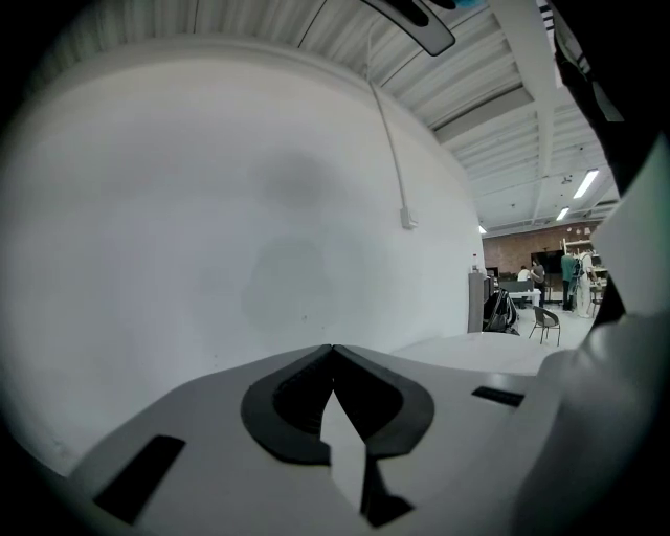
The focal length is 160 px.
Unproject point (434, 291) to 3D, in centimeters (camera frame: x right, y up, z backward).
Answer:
(55.6, -13.4, -78.3)

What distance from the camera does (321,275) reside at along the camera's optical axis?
1.476ft

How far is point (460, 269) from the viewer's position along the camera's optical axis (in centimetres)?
103.8

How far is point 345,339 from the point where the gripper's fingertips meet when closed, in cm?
40.3

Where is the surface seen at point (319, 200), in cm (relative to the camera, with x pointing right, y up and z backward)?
(-4.5, 20.7, -46.5)

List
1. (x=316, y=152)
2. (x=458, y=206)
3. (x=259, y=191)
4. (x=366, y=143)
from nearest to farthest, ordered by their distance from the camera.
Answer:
(x=259, y=191) → (x=316, y=152) → (x=366, y=143) → (x=458, y=206)

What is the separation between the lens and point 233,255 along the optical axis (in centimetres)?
33.7

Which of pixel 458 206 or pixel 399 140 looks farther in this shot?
pixel 458 206

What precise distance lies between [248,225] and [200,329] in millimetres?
272

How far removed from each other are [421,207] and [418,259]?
0.306 metres

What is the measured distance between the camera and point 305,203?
0.440m

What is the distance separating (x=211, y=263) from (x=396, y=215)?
0.686m

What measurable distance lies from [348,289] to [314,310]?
0.126 meters

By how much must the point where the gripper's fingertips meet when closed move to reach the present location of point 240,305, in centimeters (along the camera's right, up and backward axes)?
(-22.9, -3.6, -22.5)

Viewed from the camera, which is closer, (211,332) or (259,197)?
(211,332)

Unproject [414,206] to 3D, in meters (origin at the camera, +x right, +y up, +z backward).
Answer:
(0.412, 0.315, -0.738)

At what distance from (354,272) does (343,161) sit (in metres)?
0.416

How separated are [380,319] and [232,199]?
23.60 inches

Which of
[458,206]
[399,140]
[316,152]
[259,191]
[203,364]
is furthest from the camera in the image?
[458,206]

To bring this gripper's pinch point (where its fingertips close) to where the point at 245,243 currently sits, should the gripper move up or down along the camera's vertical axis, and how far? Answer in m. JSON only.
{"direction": "up", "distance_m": 0.112}

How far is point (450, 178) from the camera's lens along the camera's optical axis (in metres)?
1.199

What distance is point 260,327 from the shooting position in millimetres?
352

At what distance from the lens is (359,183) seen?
555mm

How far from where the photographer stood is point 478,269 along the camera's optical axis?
1115 mm

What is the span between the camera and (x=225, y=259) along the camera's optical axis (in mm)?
327

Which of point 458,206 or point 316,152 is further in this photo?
point 458,206

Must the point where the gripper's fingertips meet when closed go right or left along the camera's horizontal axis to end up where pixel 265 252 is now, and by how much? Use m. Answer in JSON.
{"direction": "left", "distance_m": 0.181}
